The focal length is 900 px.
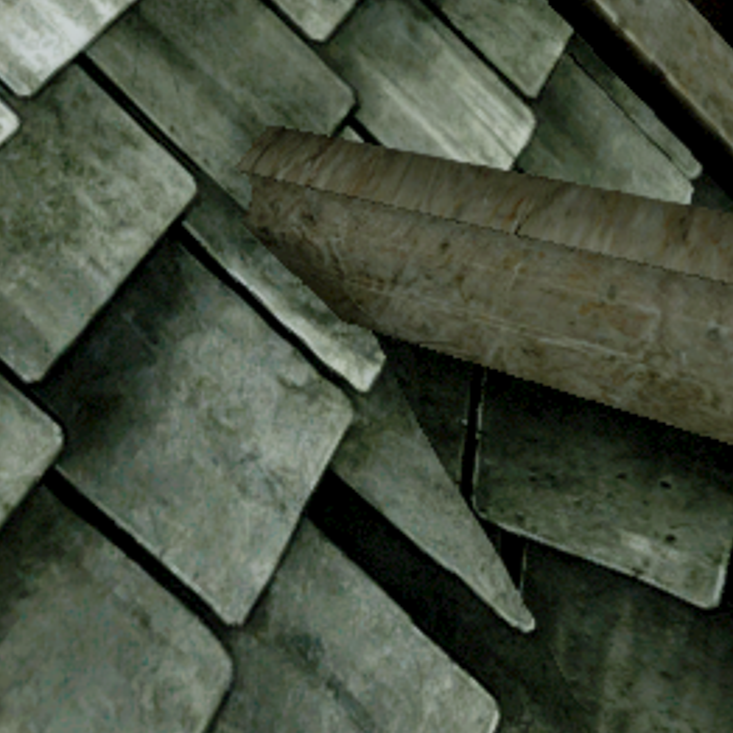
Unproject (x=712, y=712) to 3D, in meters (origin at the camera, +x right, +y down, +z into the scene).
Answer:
(0.90, 0.89, 2.89)

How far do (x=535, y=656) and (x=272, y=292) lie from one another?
1.34 m

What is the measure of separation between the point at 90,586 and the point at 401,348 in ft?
3.74

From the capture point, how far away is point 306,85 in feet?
9.47

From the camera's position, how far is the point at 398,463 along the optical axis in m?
2.86

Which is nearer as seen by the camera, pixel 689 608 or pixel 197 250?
pixel 197 250

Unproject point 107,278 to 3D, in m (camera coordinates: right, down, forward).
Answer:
(-0.71, -0.24, 2.37)

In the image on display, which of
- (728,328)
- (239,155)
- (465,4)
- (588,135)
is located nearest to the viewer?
(728,328)

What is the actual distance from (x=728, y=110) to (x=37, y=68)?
121 inches

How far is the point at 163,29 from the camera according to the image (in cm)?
259

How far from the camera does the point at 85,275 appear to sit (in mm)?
2335

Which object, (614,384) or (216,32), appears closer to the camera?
(614,384)

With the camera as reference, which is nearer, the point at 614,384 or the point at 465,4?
the point at 614,384

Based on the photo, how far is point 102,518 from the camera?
2284 millimetres

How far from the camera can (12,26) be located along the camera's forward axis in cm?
229

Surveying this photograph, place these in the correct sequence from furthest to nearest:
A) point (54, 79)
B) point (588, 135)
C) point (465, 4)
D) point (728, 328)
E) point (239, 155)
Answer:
point (588, 135), point (465, 4), point (239, 155), point (54, 79), point (728, 328)

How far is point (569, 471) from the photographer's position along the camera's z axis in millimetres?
2758

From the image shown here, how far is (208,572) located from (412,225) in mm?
1057

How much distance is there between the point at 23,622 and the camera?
2.15 meters

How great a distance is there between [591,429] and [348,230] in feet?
2.80

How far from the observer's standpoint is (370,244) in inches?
99.1

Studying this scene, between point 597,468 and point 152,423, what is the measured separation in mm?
1233

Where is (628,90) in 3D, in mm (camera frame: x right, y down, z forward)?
(1110, -1213, 3913)
